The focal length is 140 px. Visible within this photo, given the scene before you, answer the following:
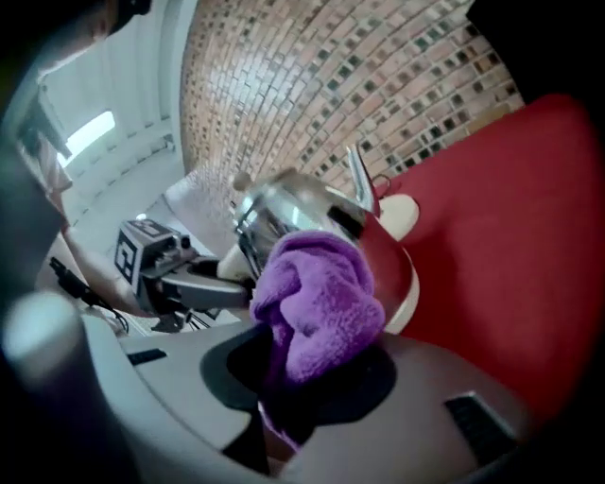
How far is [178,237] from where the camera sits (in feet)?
0.511

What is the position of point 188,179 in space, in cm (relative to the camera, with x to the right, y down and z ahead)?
(-174.6, -95.6, 175.5)

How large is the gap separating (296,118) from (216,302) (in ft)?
2.755

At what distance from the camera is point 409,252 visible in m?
0.171

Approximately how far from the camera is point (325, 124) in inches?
22.06

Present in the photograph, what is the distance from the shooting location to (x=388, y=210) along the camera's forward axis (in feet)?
0.825

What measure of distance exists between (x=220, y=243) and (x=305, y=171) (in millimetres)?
3425

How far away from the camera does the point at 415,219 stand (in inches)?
7.74

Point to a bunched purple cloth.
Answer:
(317, 294)

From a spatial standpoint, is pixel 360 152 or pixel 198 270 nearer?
pixel 198 270

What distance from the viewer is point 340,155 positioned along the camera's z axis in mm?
644

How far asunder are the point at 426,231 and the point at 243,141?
3.741 ft

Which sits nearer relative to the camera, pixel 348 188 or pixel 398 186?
pixel 398 186

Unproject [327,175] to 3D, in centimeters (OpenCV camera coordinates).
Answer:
(14.7, -37.6, 76.4)

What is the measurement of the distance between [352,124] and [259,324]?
2.470 ft

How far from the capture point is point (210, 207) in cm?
203.9

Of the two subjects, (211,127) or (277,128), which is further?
(211,127)

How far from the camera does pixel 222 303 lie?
0.129m
